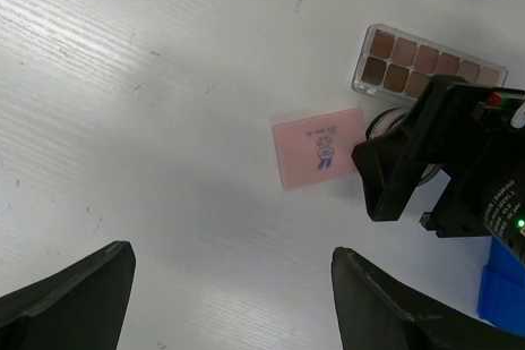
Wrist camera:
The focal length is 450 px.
**Question:** Report the distance the blue bin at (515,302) lies ahead of the fingertips along the gripper's heading.
**Answer:** 10.3 cm

**Question:** Where is the brown eyeshadow palette left-right relative to the gripper fingers, and how far?
**Answer:** 12.5 cm to the right

**Question:** Would a 10 cm advance of the TCP along its approach vector fall short of the brown eyeshadow palette? (yes/no)
**Answer:** Yes

**Question:** What's the left-right separation from the fingertips to the blue bin?
**Answer:** 24.5 cm to the right

